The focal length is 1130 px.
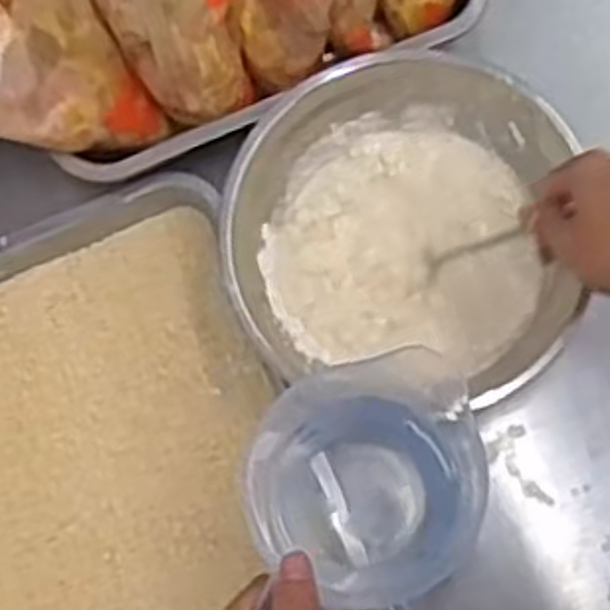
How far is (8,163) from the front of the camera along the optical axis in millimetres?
835

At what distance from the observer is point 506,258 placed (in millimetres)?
743

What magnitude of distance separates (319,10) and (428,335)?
0.717 feet

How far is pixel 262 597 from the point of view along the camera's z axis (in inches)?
22.31

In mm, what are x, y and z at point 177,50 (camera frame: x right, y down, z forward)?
(-78, -157, 702)

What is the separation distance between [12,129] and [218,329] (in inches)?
7.10

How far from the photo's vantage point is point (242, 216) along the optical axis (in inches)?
28.46

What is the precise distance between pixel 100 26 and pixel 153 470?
0.943 ft

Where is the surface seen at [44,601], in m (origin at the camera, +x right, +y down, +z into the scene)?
(-0.160, 0.183, 0.740)

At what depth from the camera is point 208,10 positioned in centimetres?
69.8

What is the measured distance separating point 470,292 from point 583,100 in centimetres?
18.3

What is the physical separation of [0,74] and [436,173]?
0.29 metres

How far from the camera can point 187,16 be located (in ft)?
2.30

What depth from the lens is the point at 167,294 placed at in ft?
2.51

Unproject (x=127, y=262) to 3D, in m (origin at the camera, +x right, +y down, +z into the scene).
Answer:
(-0.117, -0.029, 0.773)

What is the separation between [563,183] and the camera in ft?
2.04

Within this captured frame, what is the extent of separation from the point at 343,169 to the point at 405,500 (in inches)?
9.11

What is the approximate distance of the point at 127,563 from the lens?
2.433 ft
